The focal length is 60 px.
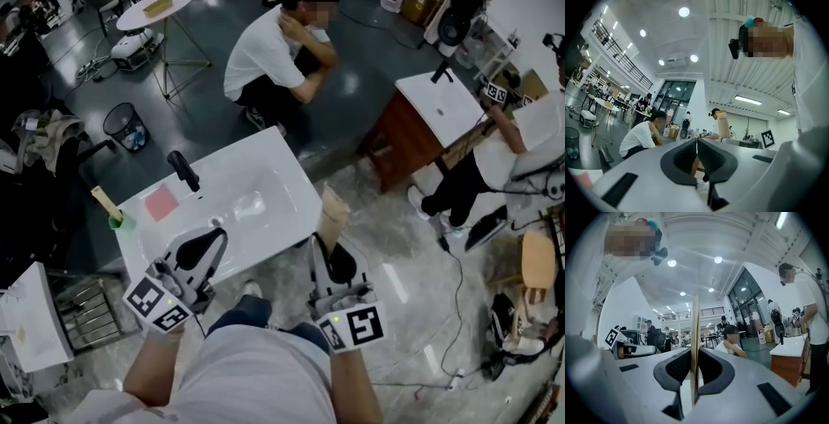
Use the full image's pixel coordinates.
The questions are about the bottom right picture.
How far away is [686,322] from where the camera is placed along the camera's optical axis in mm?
6577

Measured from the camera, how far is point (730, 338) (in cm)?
80.2

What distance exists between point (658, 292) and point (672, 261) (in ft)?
11.17

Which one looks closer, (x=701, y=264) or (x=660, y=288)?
(x=701, y=264)

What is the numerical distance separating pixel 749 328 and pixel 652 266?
27.150 ft

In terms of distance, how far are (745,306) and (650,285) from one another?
8.04 meters

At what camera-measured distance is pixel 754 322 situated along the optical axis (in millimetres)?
3296

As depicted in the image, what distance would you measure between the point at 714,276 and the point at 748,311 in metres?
3.70

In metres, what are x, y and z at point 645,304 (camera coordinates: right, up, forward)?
(-3.136, 0.786, 3.097)

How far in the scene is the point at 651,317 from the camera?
3578mm

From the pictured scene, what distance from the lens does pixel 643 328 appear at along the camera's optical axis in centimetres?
262.0

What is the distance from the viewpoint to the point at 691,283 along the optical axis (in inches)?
199.16

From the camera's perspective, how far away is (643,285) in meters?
4.25

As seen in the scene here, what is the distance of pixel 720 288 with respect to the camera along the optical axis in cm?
569.4

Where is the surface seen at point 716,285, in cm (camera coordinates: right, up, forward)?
(186.8, 302.6, 538.9)

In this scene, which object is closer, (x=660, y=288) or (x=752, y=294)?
(x=752, y=294)

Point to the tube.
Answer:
(695, 332)

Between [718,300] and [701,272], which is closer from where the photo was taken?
[701,272]
